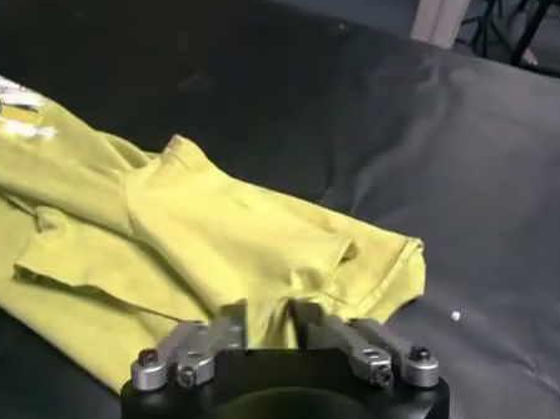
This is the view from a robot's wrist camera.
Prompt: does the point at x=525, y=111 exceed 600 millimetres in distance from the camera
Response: no

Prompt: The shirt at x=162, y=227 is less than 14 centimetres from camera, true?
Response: no

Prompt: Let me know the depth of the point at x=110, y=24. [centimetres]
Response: 51.9 centimetres

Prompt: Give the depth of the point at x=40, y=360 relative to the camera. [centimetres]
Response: 23.4 centimetres

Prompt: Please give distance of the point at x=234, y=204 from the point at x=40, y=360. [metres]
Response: 0.158 metres

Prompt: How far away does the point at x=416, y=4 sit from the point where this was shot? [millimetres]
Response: 2840 millimetres

